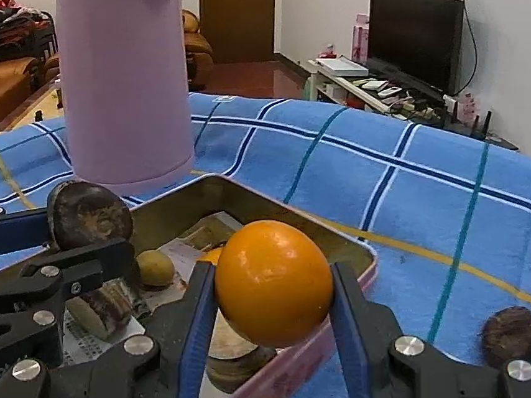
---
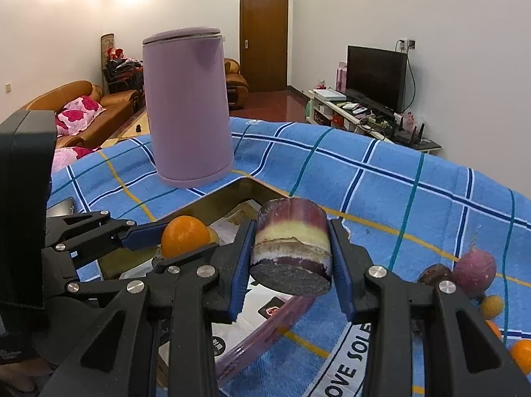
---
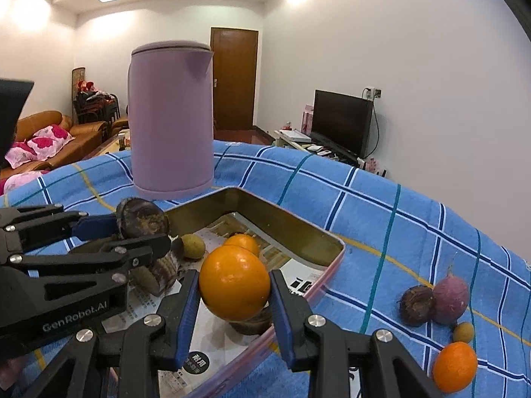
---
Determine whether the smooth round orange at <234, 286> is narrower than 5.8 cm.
yes
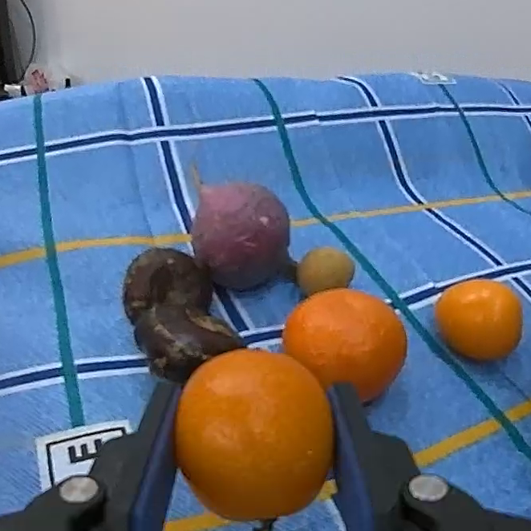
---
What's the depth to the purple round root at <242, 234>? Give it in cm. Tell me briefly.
21.2 cm or so.
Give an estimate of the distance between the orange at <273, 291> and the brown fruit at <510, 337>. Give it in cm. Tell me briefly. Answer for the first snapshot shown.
Straight line: 17.1 cm.
